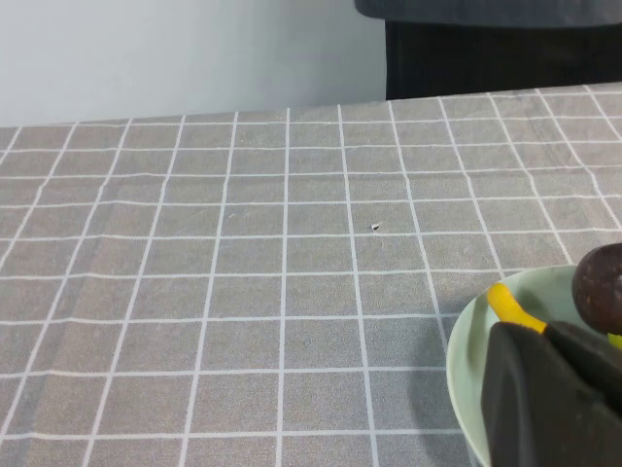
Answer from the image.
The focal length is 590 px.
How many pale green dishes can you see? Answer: One.
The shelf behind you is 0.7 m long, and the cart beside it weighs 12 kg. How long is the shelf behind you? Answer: 0.7 m.
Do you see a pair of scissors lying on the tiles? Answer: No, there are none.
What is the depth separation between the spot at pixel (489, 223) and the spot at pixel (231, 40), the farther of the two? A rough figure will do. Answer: 9 in.
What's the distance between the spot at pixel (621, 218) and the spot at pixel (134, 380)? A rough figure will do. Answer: 14 in.
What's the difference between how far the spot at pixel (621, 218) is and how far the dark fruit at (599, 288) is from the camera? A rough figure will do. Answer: 4 in.
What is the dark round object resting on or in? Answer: It is in the pale green dish.
